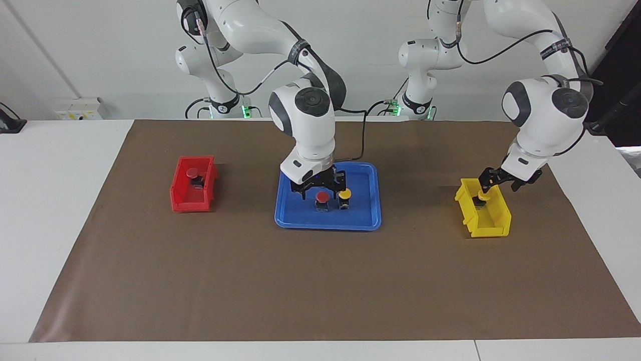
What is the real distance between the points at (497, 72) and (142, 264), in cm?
203.5
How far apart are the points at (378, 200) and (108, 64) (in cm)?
166.8
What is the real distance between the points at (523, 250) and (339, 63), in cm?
130.0
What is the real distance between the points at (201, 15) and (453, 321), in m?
1.01
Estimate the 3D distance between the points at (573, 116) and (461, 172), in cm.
50.9
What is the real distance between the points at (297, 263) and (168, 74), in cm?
144.9
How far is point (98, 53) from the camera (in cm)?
162.9
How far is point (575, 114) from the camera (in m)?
0.60
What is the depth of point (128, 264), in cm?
88.8
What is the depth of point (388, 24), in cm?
156.2
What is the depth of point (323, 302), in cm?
83.9
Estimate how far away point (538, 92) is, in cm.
66.0
